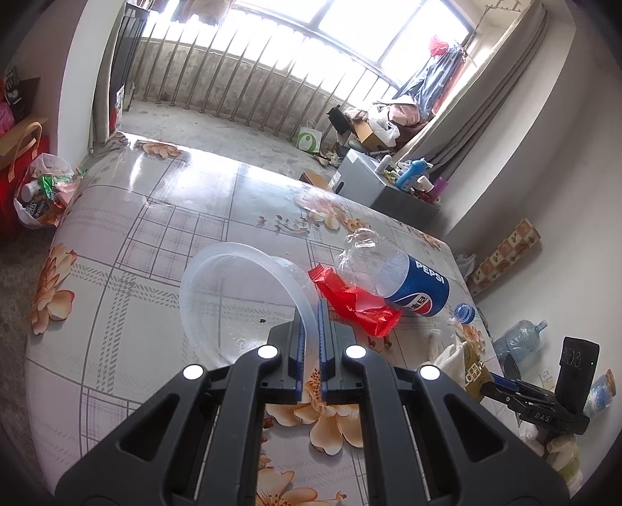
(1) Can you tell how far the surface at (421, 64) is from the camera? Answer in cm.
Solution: Depth: 159.8 cm.
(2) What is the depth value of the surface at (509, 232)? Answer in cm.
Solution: 133.7 cm from the camera.
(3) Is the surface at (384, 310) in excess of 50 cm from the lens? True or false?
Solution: False
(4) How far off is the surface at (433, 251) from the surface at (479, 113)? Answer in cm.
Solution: That's roughly 132.4 cm.
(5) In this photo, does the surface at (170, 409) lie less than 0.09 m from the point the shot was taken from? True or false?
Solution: True
